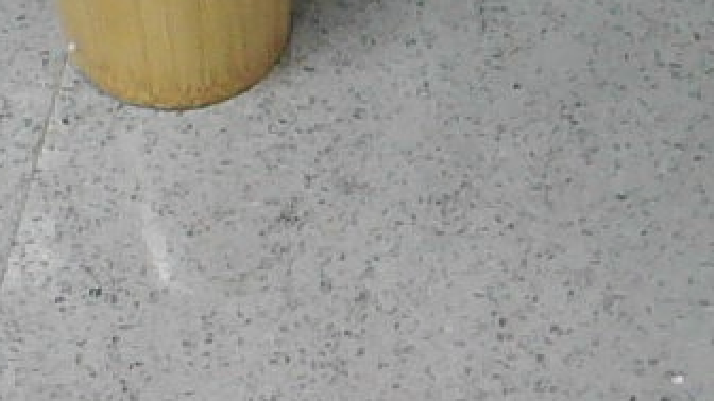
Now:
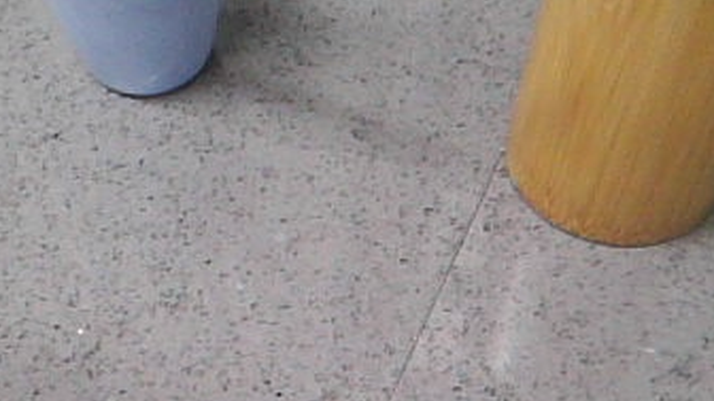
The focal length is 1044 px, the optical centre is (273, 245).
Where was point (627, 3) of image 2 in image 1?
out of view
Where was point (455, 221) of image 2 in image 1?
[31, 122]
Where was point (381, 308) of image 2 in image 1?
out of view
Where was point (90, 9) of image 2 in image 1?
out of view
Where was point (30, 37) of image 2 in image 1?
out of view
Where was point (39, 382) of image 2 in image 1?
out of view
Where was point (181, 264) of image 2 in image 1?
out of view
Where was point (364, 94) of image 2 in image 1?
out of view
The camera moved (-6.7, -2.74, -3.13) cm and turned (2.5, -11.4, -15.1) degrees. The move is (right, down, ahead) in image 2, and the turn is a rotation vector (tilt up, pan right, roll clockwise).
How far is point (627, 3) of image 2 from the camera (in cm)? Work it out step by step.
Same point in image 1: out of view, so can't triangulate
Depth by eye ≈ 29.1 cm
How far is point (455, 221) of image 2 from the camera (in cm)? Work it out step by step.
Same point in image 1: (31, 122)
Lens distortion: small
Without the rotation = (31, 122) rotated by (-2.5, 11.4, 15.1) degrees = (274, 140)
Shift in x = 274 - 455 = -181 px
Pixels from centre = 274 - 273 = 1 px
Depth = (focal length · move right - pixels from centre · move ahead) / shift = (1044 · (-6.7) - 1 · (-3.13)) / (-181) = (-6994.8 - (-3.13)) / (-181) = -6991.67 / (-181) = 38.6 cm
